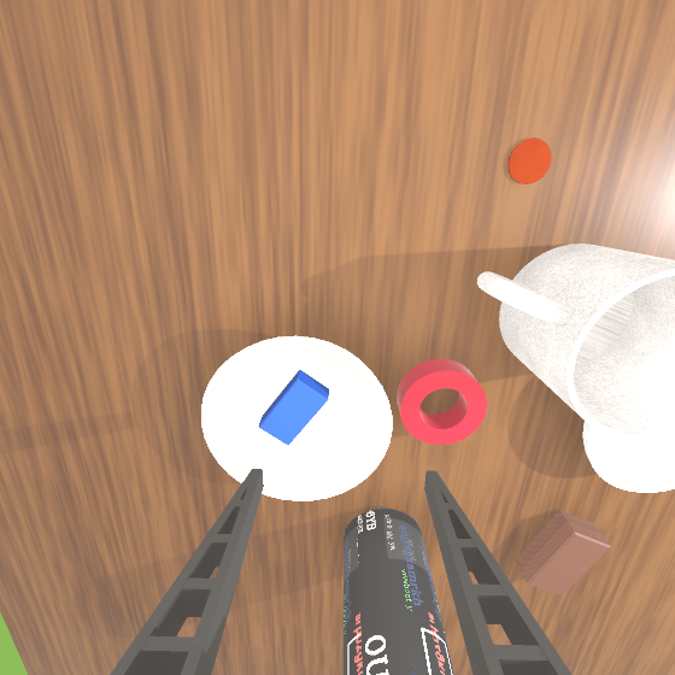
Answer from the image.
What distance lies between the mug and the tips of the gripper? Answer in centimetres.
Around 20.1cm.
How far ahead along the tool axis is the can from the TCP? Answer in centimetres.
Around 2.6cm.
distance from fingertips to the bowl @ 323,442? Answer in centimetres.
Around 11.0cm.
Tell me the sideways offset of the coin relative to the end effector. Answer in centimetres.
Right: 10.4cm.
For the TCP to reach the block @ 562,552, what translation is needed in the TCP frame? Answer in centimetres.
Right: 17.0cm, down: 13.8cm, forward: 8.0cm.
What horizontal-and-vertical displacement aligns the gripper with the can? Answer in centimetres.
Right: 3.0cm, down: 11.7cm.
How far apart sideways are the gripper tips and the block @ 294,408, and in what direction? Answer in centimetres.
Left: 3.4cm.
